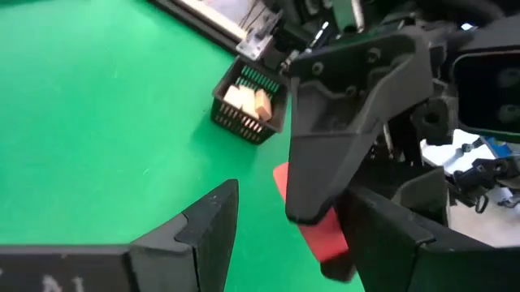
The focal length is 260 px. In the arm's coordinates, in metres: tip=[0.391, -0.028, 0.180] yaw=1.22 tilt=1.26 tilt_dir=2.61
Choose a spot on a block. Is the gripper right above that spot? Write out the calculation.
Block: at (262, 102)
Spot straight below the gripper: (286, 194)
Gap right in the image ≈ 0.063 m (measured in the arm's xy plane; from this camera angle, the point appears left of the landing spot)
Gap up in the image ≈ 0.322 m
Image right, in the arm's axes = (cos(yaw), sin(yaw)) = (cos(1.22), sin(1.22)) = (0.344, 0.939)
Image up, in the arm's axes = (-sin(yaw), cos(yaw)) = (-0.939, 0.344)
Move = gap right × image right + gap up × image up = 0.063 × (0.344, 0.939) + 0.322 × (-0.939, 0.344) = (-0.281, 0.170) m
New position = tip + move = (0.391, -0.028) + (-0.281, 0.170) = (0.110, 0.142) m
Distance to move = √((-0.281)² + 0.170²) = 0.328 m
Lined up (within 0.02 m)? 0.328 ≥ 0.02, so no
